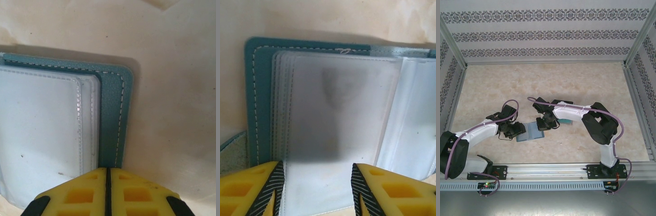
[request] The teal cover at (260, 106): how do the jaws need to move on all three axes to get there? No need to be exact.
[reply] 2 centimeters left, 4 centimeters up and 0 centimeters forward, gripper frame.
